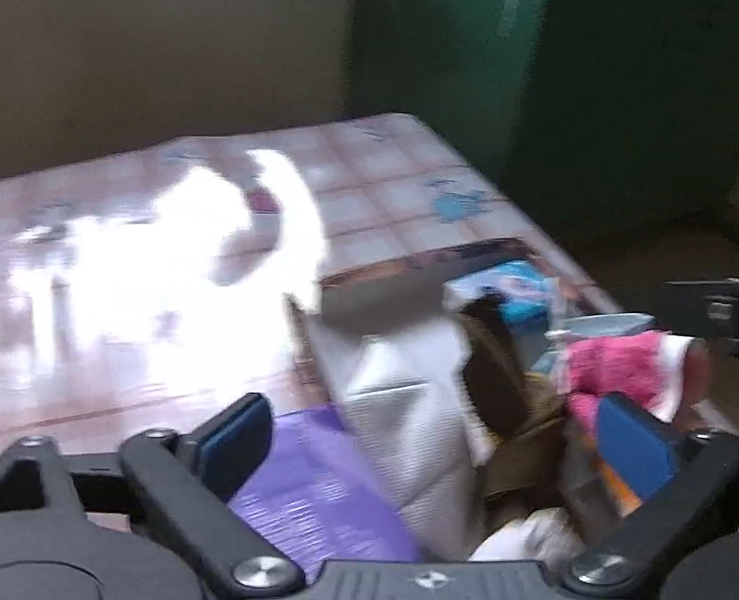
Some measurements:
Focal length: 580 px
Input: Work out how far pixel (481,71) is from the camera's viewpoint.
A: 0.78 metres
B: 1.40 metres
Output: A
Input: Is pixel (373,311) more distant from the camera than 0.2 metres?
A: Yes
B: No
Output: A
Input: Report the depth value at pixel (643,193).
A: 0.99 metres
B: 1.69 metres
Output: A
Input: Guess how far pixel (188,357) is from the lens.
A: 0.17 metres
B: 0.35 metres
Output: B
Input: For the log: distance between pixel (188,357) and pixel (241,425)?
A: 0.24 metres
B: 0.12 metres
C: 0.05 metres
D: 0.03 metres
Output: A
Input: Report the depth value at pixel (241,425).
A: 0.13 metres
B: 0.04 metres
C: 0.02 metres
D: 0.07 metres
Output: A
Input: Pixel (365,88) vs pixel (337,451), which is nearer the lens?
A: pixel (337,451)
B: pixel (365,88)
Output: A
Input: What is the direct line distance between pixel (373,311) and pixel (643,193)?
A: 1.67 metres
B: 0.82 metres
Output: B
